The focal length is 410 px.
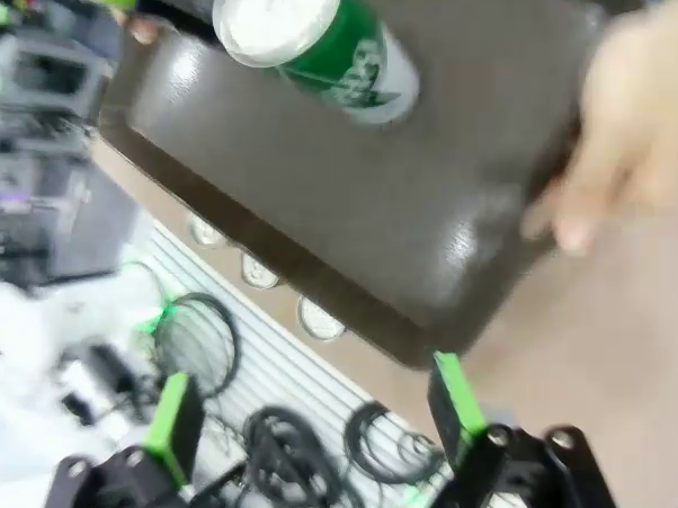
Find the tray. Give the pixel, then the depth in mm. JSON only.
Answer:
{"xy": [425, 212], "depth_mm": 318}

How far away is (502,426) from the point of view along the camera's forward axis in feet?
0.313

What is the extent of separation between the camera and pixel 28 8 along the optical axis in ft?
6.843

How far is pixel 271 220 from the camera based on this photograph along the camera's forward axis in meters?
0.376

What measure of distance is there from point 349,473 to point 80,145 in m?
2.351

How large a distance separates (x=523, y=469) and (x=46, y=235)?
3.212 metres

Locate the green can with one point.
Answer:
[321,43]

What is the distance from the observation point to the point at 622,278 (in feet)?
1.198

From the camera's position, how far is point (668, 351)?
340 millimetres

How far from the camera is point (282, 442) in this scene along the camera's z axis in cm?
72.4

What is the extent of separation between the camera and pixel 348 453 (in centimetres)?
67.8

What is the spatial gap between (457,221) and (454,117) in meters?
0.080

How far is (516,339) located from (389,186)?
237mm

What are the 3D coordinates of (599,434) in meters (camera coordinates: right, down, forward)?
(0.306, 0.208, 0.378)

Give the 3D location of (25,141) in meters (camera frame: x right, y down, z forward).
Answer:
(-1.811, -0.670, 1.814)

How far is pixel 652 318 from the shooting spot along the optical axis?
1.148ft

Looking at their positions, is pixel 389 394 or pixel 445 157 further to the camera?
pixel 389 394

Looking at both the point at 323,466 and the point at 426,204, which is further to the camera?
the point at 323,466

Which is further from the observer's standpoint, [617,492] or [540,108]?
[617,492]
